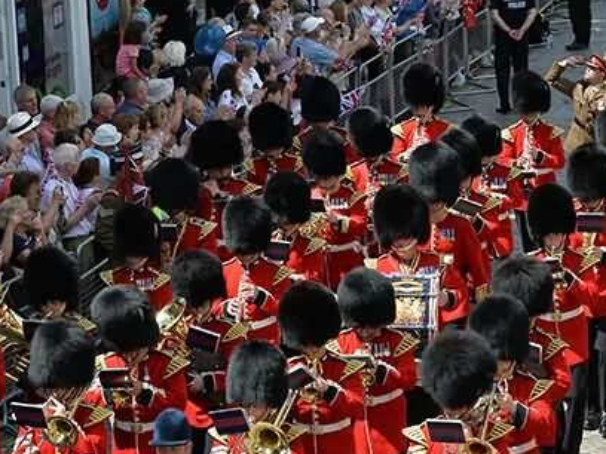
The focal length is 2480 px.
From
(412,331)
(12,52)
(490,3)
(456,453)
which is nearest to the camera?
(456,453)

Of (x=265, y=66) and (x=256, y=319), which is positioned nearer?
(x=256, y=319)

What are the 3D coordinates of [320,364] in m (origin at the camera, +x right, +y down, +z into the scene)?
(0.07, 0.60, 10.77)

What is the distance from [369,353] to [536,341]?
798 mm

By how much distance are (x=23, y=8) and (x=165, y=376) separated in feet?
31.5

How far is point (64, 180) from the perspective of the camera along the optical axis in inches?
620

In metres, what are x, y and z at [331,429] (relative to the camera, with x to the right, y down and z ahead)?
(0.13, 0.88, 10.73)

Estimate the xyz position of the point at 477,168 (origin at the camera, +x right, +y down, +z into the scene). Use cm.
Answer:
(103, -35, 1460)

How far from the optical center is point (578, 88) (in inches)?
696

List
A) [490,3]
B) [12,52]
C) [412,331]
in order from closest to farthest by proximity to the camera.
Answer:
1. [412,331]
2. [12,52]
3. [490,3]

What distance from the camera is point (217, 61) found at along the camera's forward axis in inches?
789

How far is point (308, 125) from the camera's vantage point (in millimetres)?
17595

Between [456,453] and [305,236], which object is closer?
[456,453]

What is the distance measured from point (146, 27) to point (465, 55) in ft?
16.1

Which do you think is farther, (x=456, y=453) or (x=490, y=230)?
(x=490, y=230)

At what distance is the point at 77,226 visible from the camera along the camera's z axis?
15404 mm

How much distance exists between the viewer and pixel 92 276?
49.2ft

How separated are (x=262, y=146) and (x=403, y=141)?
0.90 metres

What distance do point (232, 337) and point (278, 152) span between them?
154 inches

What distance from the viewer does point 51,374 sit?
10229 millimetres

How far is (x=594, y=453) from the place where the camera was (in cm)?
1338

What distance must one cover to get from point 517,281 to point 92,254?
4.45 metres

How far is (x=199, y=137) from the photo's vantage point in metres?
15.2
